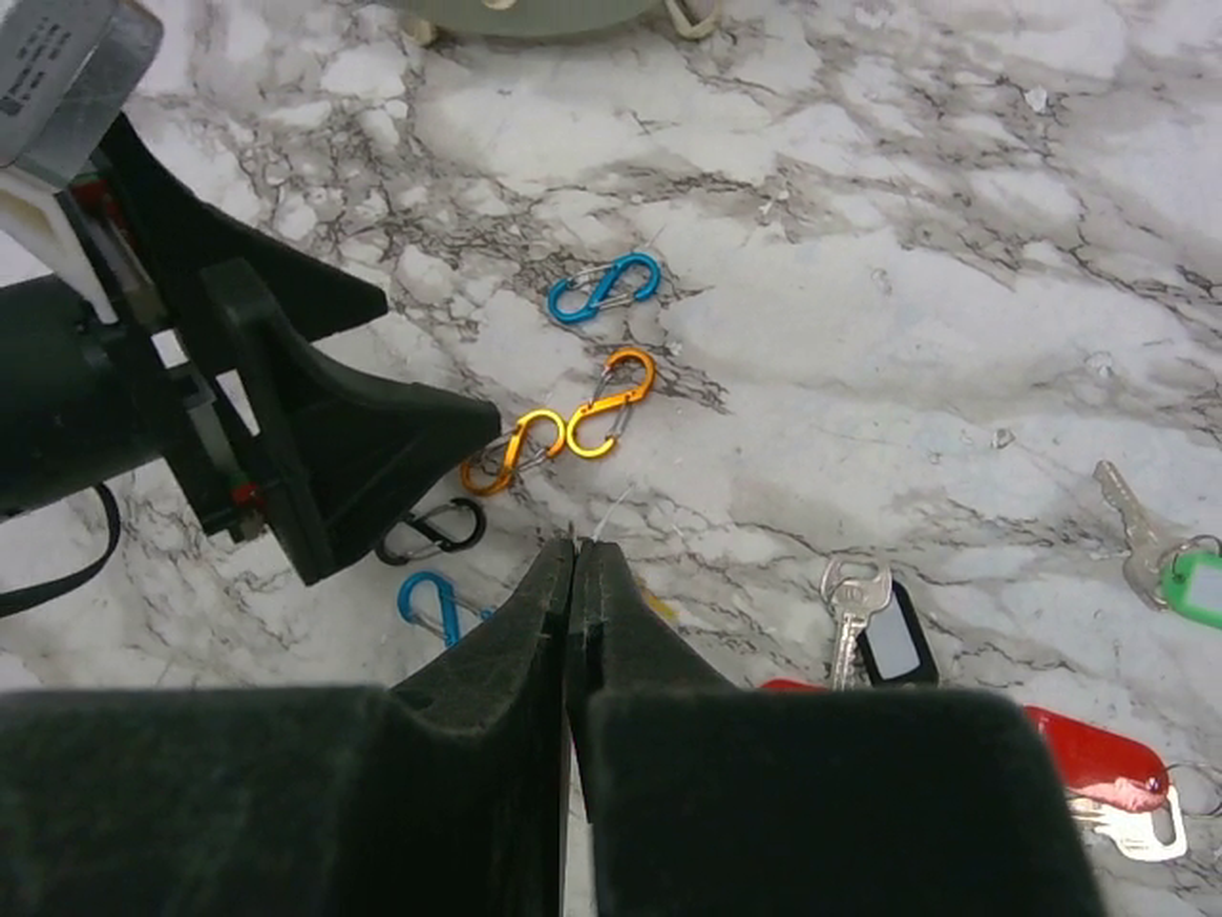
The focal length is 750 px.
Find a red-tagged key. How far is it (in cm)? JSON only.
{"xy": [1110, 768], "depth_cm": 23.5}
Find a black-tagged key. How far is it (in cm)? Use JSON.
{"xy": [898, 654], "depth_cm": 25.0}
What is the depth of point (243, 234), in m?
0.255
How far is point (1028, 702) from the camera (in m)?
0.249
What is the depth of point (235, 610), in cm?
33.8
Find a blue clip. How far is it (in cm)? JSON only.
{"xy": [621, 266], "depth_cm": 33.3}
